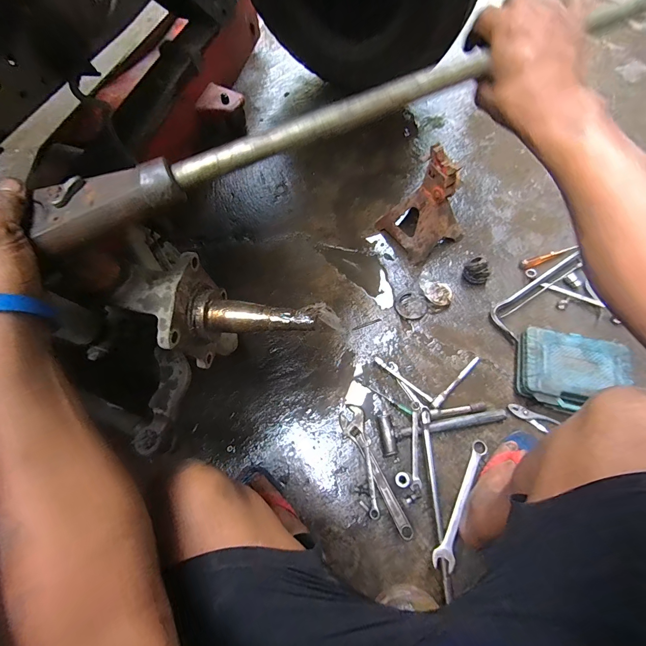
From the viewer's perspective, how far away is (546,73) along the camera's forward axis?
28.3 cm

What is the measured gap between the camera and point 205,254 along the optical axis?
962 millimetres

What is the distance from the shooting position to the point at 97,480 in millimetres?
243

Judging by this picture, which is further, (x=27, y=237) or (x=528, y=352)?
(x=528, y=352)

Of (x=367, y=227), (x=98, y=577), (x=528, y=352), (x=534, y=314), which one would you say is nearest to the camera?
(x=98, y=577)

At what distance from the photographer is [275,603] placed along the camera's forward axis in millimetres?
334

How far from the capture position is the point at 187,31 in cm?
66.2

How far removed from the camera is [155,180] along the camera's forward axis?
265mm

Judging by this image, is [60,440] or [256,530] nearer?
[60,440]

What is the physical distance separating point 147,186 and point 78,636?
31.4cm

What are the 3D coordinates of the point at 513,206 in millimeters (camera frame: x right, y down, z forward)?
(588, -360, 1003)

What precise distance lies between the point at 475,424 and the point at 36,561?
31.11 inches

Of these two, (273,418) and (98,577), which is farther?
(273,418)

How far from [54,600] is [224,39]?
55.61 inches

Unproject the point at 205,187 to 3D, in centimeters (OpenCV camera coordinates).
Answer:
(-38.0, -43.6, 105.0)

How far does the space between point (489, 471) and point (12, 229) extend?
85.6cm

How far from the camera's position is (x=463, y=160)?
1.093m

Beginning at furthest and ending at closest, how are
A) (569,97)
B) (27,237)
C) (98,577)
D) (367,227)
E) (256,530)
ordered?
(367,227)
(256,530)
(569,97)
(27,237)
(98,577)

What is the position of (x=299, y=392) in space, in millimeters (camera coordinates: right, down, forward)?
(-59, 177, 834)

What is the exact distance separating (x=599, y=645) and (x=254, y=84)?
5.368ft

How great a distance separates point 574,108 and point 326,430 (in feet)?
2.320

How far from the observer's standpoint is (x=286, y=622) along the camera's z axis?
13.06 inches

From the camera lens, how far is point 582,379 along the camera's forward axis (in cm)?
75.9
